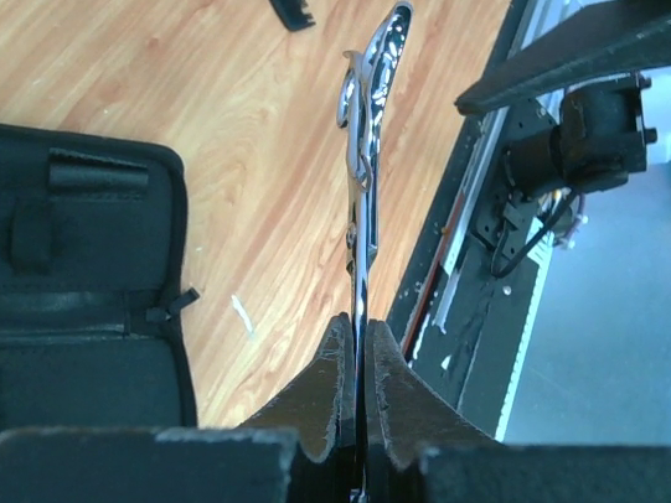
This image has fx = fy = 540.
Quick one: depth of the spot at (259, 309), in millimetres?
I'd estimate 390 millimetres.
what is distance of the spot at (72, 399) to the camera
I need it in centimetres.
It's 30.3 centimetres away.
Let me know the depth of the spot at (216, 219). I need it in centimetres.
38.4 centimetres.
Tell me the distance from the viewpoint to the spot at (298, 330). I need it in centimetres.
About 40.3 centimetres from the camera.
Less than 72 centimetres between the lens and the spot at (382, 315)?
yep
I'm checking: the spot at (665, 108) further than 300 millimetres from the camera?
yep
